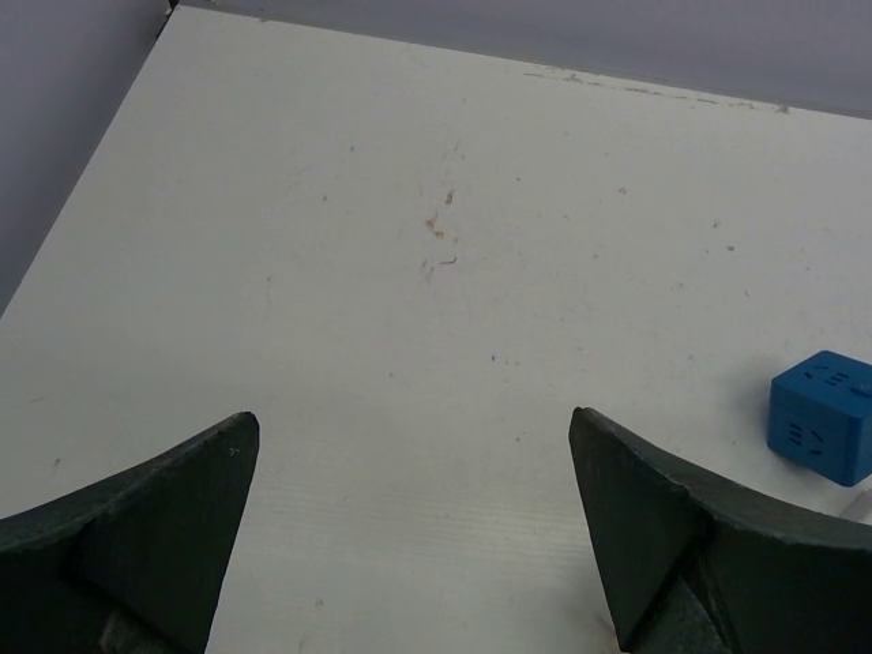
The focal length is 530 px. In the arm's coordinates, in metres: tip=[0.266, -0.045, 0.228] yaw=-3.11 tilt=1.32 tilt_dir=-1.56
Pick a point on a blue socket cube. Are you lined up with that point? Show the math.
Blue socket cube: at (822, 398)
Spot straight below the gripper: (400, 524)
Error right in the picture ≈ 0.265 m
Error up in the picture ≈ 0.069 m
Picture right, in the arm's axes = (cos(yaw), sin(yaw)) = (cos(-3.11), sin(-3.11)) = (-1.000, -0.032)
Picture up, in the arm's axes = (-sin(yaw), cos(yaw)) = (0.032, -1.000)
Move = error right × picture right + error up × picture up = 0.265 × (-1.000, -0.032) + 0.069 × (0.032, -1.000) = (-0.263, -0.077) m
Goal = tip + move = (0.266, -0.045) + (-0.263, -0.077) = (0.003, -0.122) m
Distance to move = √((-0.263)² + (-0.077)²) = 0.274 m
Lined up (within 0.02 m)? 0.274 ≥ 0.02, so no
